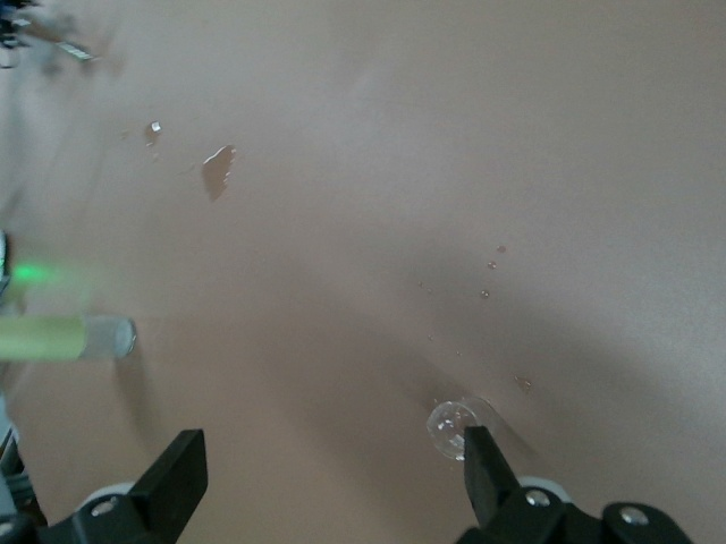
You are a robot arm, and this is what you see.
What is the depth value of the spot at pixel (18, 171)? Round it.
=> About 43 inches
How far does the spot at pixel (607, 126) lie from the point of view of this shot? Round it.
=> About 16 inches
depth from camera for the spot at pixel (535, 273)
Round it.
=> About 17 inches
Can you tell how far the spot at pixel (183, 161) is from the camera? Round it.
=> About 30 inches
